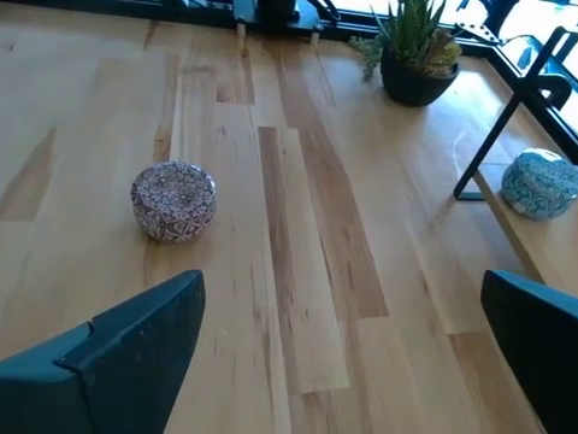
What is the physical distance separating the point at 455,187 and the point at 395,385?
225 mm

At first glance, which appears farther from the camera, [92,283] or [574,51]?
[574,51]

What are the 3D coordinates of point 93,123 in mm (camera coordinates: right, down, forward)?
(-192, -92, 397)

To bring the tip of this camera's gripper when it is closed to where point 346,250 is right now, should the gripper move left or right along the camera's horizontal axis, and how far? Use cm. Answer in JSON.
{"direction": "right", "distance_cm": 3.3}

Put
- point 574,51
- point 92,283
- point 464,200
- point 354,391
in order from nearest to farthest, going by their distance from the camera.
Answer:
point 354,391 < point 92,283 < point 464,200 < point 574,51

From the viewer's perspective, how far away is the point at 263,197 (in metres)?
0.368

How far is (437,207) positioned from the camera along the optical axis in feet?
1.292

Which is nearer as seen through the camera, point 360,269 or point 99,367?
point 99,367

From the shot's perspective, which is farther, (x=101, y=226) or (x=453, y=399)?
(x=101, y=226)

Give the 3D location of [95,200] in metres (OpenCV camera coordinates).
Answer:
(-0.161, -0.014, 0.337)

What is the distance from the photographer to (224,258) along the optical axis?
319mm

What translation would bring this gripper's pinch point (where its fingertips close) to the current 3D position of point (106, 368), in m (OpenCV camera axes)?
(-0.048, 0.006, -0.042)

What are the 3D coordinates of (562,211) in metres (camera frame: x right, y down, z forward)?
(0.235, -0.005, 0.316)

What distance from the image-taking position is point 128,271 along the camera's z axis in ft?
0.984

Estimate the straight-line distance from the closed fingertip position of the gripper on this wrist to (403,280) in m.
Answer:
0.239

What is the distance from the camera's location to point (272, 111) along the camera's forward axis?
1.491 ft

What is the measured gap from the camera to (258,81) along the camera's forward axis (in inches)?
19.26

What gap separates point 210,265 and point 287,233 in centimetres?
7.3

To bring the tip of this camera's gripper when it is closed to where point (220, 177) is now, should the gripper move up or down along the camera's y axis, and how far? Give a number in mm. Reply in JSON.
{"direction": "up", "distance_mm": 56}

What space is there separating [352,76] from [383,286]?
1.072 feet

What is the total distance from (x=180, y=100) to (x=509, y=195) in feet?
1.157

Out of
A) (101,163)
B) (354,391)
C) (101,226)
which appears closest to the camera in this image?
(354,391)

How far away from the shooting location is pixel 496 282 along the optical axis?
0.315ft

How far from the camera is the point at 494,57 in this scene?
0.634m

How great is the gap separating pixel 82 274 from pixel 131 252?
3.6cm

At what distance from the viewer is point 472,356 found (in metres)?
0.293

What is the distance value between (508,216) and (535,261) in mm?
47
